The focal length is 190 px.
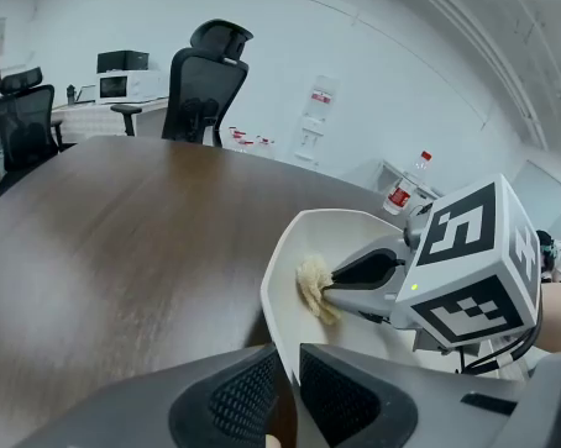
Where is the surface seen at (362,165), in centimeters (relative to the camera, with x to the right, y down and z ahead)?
(111.3, -82.4, 245.2)

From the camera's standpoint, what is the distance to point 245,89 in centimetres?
196.1

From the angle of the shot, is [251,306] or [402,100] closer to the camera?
[251,306]

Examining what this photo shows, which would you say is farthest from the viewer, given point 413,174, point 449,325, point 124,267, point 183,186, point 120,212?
point 413,174

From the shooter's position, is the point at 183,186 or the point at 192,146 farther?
the point at 192,146

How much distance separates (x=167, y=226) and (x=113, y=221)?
0.297ft

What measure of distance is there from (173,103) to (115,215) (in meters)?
0.78

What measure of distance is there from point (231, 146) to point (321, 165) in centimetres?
114.7

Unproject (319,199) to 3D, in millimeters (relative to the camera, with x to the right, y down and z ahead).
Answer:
(101, -66, 489)

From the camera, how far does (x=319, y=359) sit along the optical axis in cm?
8.0

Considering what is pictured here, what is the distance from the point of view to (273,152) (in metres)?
2.19

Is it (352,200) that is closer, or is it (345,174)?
(352,200)

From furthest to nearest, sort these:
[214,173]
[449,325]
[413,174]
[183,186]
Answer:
[413,174] > [214,173] > [183,186] > [449,325]

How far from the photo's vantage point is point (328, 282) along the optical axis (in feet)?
0.69

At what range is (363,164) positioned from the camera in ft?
8.00

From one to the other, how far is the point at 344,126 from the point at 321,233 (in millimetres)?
2396

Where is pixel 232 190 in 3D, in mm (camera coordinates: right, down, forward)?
(-100, -72, 394)

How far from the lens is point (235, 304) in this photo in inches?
7.75

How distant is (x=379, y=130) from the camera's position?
221.3cm

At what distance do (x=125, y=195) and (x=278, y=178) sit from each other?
0.36 metres

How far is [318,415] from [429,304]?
3.51 inches

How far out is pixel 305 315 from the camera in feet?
0.65

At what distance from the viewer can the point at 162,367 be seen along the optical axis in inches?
4.76
